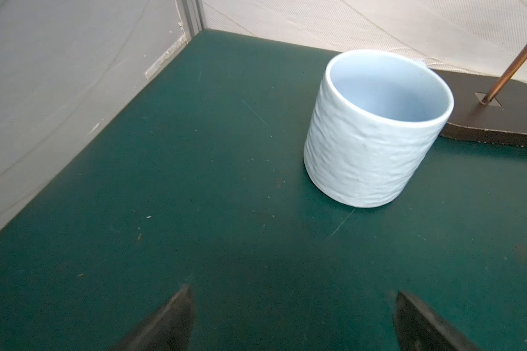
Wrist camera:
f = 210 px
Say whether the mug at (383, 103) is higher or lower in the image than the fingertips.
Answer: In the image, the mug at (383, 103) appears higher than the fingertips.
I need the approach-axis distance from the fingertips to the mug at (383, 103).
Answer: Estimated 5.7 in.
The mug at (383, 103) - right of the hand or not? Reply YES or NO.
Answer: YES
